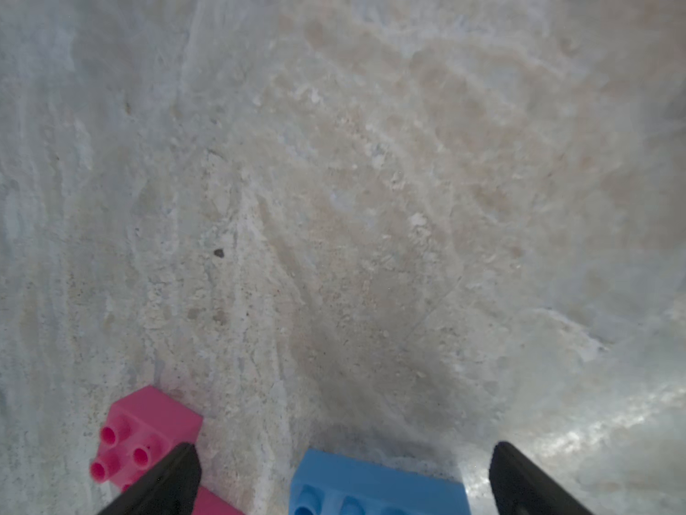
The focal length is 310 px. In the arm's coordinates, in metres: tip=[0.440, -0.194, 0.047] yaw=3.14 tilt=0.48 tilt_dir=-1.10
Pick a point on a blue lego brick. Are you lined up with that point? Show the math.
Blue lego brick: pixel (359, 504)
Where the gripper would land: (363, 408)
Offset right in the picture ≈ 0.002 m
Offset up in the picture ≈ -0.025 m
Picture right, in the arm's axes = (cos(yaw), sin(yaw)) = (cos(3.14), sin(3.14)) = (-1.000, 0.002)
Picture up, in the arm's axes = (-sin(yaw), cos(yaw)) = (-0.002, -1.000)
Move = offset right × picture right + offset up × picture up = 0.002 × (-1.000, 0.002) + (-0.025) × (-0.002, -1.000) = (-0.002, 0.025) m
Goal = tip + move = (0.440, -0.194) + (-0.002, 0.025) = (0.438, -0.169) m
Distance to move = √((-0.002)² + 0.025²) = 0.025 m
Lined up (within 0.02 m)? 0.025 ≥ 0.02, so no
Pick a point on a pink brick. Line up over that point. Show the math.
Pink brick: pixel (148, 422)
Where the gripper would land: (363, 408)
Offset right in the picture ≈ -0.087 m
Offset up in the picture ≈ -0.006 m
Picture right, in the arm's axes = (cos(yaw), sin(yaw)) = (cos(3.14), sin(3.14)) = (-1.000, 0.002)
Picture up, in the arm's axes = (-sin(yaw), cos(yaw)) = (-0.002, -1.000)
Move = offset right × picture right + offset up × picture up = -0.087 × (-1.000, 0.002) + (-0.006) × (-0.002, -1.000) = (0.087, 0.006) m
Goal = tip + move = (0.440, -0.194) + (0.087, 0.006) = (0.527, -0.188) m
Distance to move = √(0.087² + 0.006²) = 0.087 m
Lined up before the move (within 0.02 m)? 0.087 ≥ 0.02, so no
